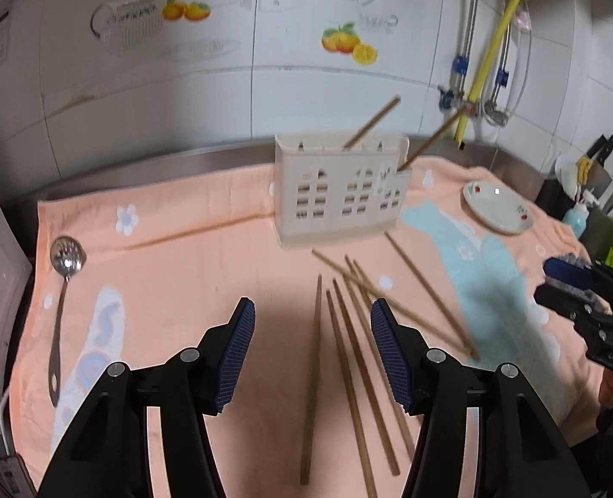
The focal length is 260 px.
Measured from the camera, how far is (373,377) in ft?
0.77

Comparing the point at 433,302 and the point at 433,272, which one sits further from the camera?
the point at 433,272

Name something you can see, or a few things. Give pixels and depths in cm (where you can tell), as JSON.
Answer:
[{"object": "slotted metal spoon", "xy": [60, 303]}, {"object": "peach towel", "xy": [182, 269], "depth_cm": 31.9}, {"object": "cream utensil caddy", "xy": [340, 192], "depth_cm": 32.3}]

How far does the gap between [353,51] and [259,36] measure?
148 millimetres

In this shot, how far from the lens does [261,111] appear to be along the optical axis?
34.6cm

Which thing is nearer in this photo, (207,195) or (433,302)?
(433,302)

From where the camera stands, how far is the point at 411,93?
0.40 meters

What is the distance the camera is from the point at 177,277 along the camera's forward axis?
30.8 cm

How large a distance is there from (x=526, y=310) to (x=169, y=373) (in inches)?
17.44

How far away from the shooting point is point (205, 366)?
0.07 m

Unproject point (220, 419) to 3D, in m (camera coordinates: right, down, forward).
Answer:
(-0.077, 0.154, 0.191)

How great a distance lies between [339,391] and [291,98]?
384 mm

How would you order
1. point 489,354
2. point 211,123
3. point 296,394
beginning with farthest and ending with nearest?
1. point 211,123
2. point 489,354
3. point 296,394

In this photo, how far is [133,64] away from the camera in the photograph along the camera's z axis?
8.87 inches

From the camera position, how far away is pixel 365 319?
285 mm

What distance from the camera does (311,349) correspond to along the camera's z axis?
0.838ft

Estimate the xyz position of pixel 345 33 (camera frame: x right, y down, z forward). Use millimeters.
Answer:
(57, -322, 293)

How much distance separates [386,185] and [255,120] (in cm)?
21.2
